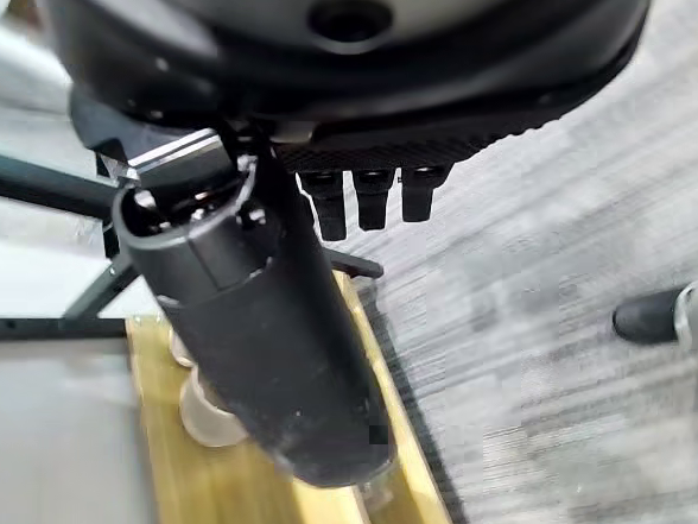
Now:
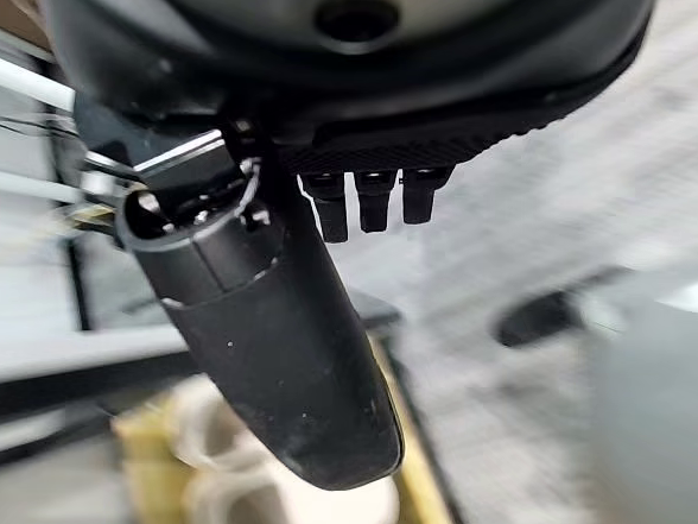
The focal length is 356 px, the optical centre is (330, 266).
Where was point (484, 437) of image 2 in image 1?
[487, 369]
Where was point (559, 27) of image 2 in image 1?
on the gripper
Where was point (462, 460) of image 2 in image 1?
[465, 391]
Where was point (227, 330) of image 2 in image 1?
on the gripper
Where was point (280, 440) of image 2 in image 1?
on the gripper
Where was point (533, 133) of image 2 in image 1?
hidden
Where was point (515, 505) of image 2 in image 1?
[514, 434]
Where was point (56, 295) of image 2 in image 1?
hidden
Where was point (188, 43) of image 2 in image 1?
on the gripper
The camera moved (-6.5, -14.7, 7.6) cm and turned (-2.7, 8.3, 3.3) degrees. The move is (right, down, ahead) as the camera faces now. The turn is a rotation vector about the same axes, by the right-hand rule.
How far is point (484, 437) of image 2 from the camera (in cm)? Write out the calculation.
In image 1: (487, 369)
Lens distortion: small
With the camera's turn undone = (487, 369) rotated by (2.7, -8.3, -3.3) degrees = (432, 339)
Parallax in y = 339 - 437 = -98 px
Pixels from centre = 339 - 266 = 73 px
Depth = (focal length · move down - pixels from centre · move ahead) / parallax = (356 · (-14.7) - 73 · 7.6) / (-98) = (-5233.2 - 554.8) / (-98) = -5788 / (-98) = 59.1 cm
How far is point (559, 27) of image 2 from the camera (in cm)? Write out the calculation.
In image 1: it moves with the camera, so can't triangulate
Estimated depth ≈ 4.0 cm
